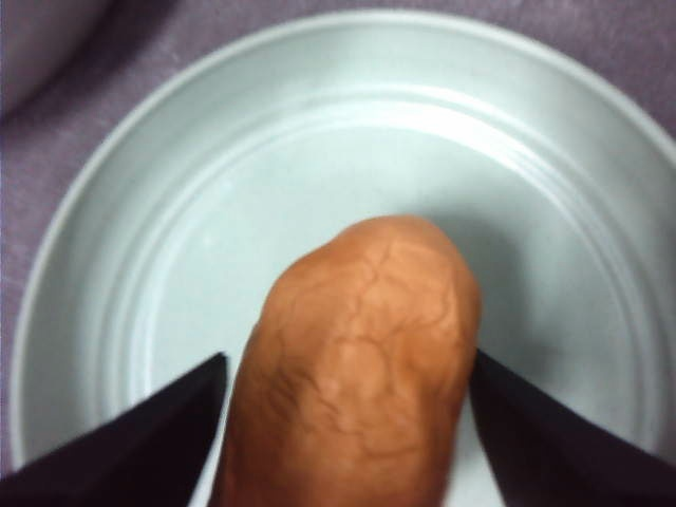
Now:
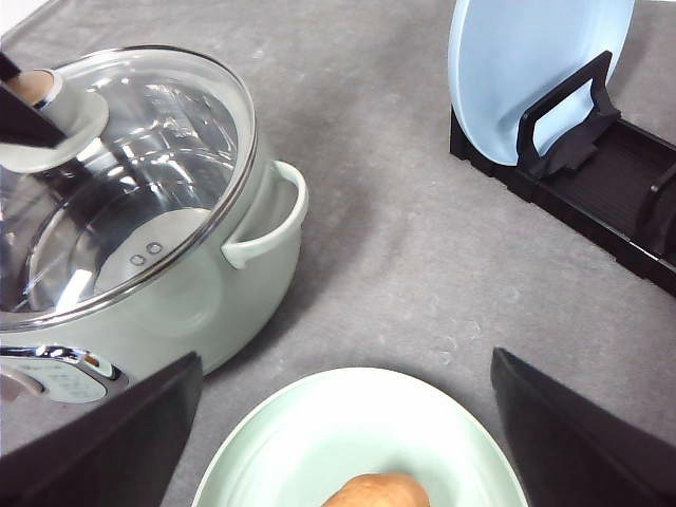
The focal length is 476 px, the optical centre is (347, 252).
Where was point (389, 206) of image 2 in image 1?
out of view
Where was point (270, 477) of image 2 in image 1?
[177, 277]
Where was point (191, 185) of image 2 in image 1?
out of view
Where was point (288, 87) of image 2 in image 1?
out of view
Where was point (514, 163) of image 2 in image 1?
out of view
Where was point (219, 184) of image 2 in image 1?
out of view
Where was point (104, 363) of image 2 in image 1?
out of view
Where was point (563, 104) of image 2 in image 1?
out of view
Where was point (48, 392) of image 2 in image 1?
out of view
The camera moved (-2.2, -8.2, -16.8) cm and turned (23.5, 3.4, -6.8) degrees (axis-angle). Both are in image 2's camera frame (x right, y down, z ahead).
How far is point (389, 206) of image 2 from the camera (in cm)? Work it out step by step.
In image 1: out of view, so can't triangulate
Depth by eye: about 43.2 cm
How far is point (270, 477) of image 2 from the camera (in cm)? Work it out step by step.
In image 1: (177, 277)
Lens distortion: small
With the camera's turn undone = (177, 277) rotated by (-23.5, -3.4, 6.8) degrees = (109, 466)
Shift in x = 109 - 270 = -161 px
Pixels from centre = 109 - 347 = -238 px
Depth = (focal length * move right - pixels from centre * move ahead) / shift = (476 * (-2.2) - (-238) * (-16.8)) / (-161) = (-1047.2 - 3998.4) / (-161) = -5045.6 / (-161) = 31.3 cm
